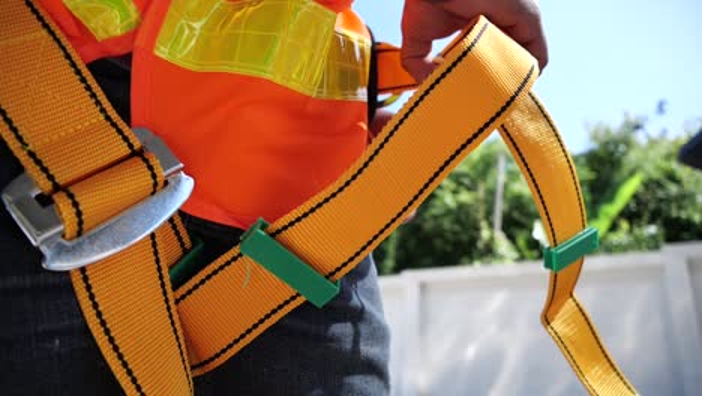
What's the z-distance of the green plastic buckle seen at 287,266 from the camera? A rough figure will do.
554 millimeters.
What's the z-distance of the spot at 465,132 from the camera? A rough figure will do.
570 millimeters.
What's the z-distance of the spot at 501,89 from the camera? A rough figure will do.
572 millimeters.
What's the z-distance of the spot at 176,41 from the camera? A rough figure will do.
572 millimeters.
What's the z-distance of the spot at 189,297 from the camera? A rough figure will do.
561 millimeters.
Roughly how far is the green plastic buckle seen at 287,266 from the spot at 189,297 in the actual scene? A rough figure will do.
54 millimeters.
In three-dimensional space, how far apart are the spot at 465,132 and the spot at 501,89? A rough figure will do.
30 millimeters.
